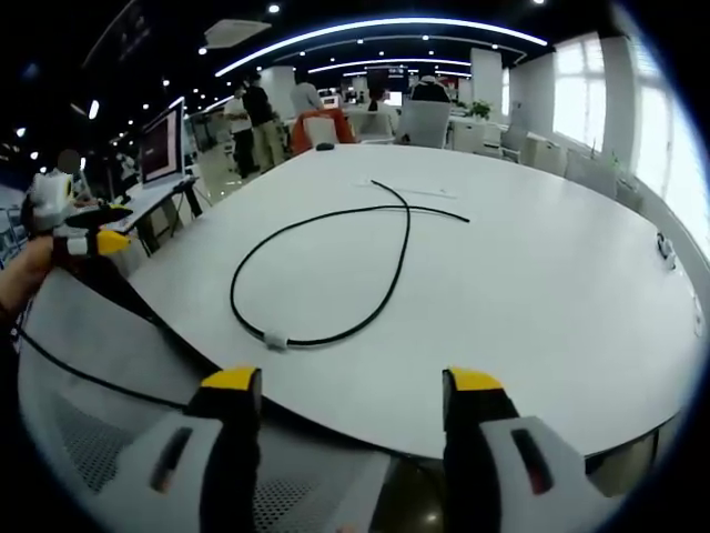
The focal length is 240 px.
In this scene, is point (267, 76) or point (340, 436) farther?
point (267, 76)

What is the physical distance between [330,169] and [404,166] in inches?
10.73

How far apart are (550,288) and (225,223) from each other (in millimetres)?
756

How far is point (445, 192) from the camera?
583 millimetres

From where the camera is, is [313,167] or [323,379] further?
[313,167]

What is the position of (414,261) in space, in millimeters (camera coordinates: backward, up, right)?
(-379, 11, 98)

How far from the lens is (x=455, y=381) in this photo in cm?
7.9

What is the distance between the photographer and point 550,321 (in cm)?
25.1

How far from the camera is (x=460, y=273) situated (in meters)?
0.347

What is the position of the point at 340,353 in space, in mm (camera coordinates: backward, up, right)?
(-266, -102, -18)

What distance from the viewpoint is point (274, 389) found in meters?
0.233

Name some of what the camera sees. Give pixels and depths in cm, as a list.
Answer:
- gland [274,343]: 26.9 cm

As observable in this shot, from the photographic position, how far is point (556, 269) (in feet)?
1.069

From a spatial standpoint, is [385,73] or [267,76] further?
[267,76]

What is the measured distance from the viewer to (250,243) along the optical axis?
470 millimetres

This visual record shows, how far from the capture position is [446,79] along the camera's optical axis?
369.0 cm

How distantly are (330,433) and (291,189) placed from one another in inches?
26.35
